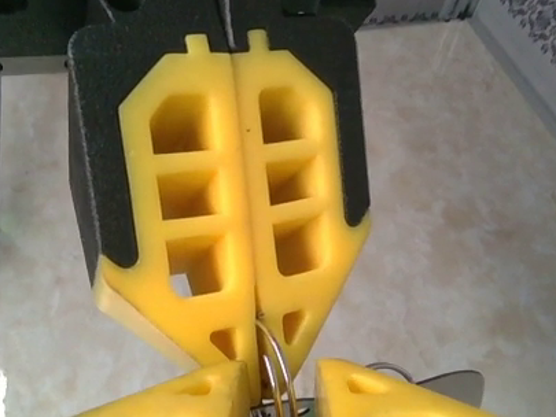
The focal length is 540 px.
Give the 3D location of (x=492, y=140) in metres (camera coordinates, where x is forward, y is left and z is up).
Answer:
(0.715, -0.286, 0.091)

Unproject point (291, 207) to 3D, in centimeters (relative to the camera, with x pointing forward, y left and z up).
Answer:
(10.0, -0.3, 0.0)

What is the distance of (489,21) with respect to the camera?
34.40 inches

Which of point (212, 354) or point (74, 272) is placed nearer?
point (212, 354)

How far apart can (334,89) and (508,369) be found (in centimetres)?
51.9

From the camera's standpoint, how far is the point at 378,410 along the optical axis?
7.3cm

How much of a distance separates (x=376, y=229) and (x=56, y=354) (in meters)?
0.354

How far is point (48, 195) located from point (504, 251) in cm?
51.7

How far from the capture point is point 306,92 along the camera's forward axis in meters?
0.100

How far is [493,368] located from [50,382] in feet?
1.374

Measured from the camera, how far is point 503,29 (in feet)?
2.788

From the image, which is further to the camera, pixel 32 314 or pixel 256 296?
pixel 32 314

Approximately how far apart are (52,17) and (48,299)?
18.83 inches

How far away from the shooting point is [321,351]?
20.86 inches

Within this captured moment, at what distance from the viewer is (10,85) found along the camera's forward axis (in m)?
0.687

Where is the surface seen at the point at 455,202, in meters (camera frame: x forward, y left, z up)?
(0.650, -0.213, 0.008)

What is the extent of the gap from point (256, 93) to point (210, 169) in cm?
1.6

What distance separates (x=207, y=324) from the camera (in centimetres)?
9.4

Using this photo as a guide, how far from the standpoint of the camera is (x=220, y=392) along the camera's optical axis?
0.258 ft

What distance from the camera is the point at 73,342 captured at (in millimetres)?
510

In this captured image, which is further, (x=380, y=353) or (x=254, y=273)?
(x=380, y=353)

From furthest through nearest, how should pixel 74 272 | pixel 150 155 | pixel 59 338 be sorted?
pixel 74 272, pixel 59 338, pixel 150 155

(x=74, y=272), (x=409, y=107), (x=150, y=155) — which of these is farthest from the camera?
(x=409, y=107)
